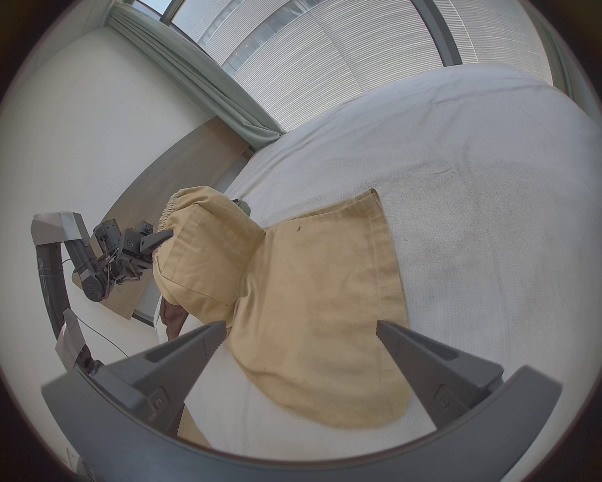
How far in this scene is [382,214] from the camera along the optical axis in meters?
0.19

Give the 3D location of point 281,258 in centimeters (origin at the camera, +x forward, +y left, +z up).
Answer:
(26.7, 3.0, -2.7)

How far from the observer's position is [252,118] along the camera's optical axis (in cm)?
101.5

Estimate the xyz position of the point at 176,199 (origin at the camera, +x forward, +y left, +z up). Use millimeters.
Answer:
(237, 215, 73)

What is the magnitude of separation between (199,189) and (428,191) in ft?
1.14

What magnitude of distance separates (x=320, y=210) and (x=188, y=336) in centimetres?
24.6

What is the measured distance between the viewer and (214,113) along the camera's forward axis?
96.5 cm

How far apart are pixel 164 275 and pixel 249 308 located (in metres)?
0.14

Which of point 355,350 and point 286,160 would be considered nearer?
point 355,350

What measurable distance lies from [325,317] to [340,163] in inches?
12.03

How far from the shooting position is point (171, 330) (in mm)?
368

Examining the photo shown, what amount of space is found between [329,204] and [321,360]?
8.72 inches

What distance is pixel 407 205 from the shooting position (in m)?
0.18

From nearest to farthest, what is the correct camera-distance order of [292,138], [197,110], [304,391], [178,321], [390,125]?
[304,391] < [390,125] < [178,321] < [292,138] < [197,110]

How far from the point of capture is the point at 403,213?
6.94 inches

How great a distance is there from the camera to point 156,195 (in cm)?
72.5

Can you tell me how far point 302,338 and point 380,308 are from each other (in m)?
0.09

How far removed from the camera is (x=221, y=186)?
1065 mm

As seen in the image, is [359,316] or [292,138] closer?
[359,316]

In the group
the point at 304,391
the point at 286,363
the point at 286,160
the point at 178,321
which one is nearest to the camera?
the point at 304,391

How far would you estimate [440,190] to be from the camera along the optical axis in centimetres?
15.6

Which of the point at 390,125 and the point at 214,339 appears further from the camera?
the point at 390,125

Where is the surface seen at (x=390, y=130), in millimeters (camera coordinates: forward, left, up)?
(297, -207, 254)
